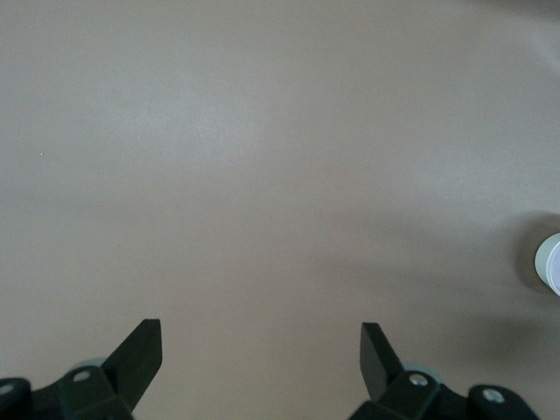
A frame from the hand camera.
(1) how far point <168, 176> from point <304, 17>
(in cm) Use a full sentence.
Solution: The actual distance between point <168, 176> and point <304, 17> is close to 34.8 cm.
(2) Which one is deeper in the image, point <477, 228> or point <117, 387>? Use a full sentence.
Solution: Of point <117, 387> and point <477, 228>, the more distant from the viewpoint is point <477, 228>.
(3) How far is point <380, 283> from where the picture was taken, in cm? Use a full sentence.
Solution: Point <380, 283> has a depth from the camera of 59.4 cm.
(4) Now find how far point <513, 199> is from point <18, 122>. (in cm) Use a full sentence.
Solution: Measured in 3D, the distance from point <18, 122> to point <513, 199> is 86.1 cm.
(5) What depth does the camera see point <18, 122> at, in cm? Use a full sentence.
Solution: From the lens, point <18, 122> is about 59.1 cm away.
(6) Estimate the camera's range to point <304, 17>. (in cm) Use a full sentence.
Solution: The camera sees point <304, 17> at a depth of 54.4 cm.
(7) Compute the depth of point <513, 199> in camera coordinates. (in cm) Use a full sentence.
Solution: The distance from the camera to point <513, 199> is 56.4 cm.
(8) From where this photo was taken, how far away is point <168, 176>, in cm? Use a full sentence.
Solution: Point <168, 176> lies at roughly 58.9 cm from the camera.
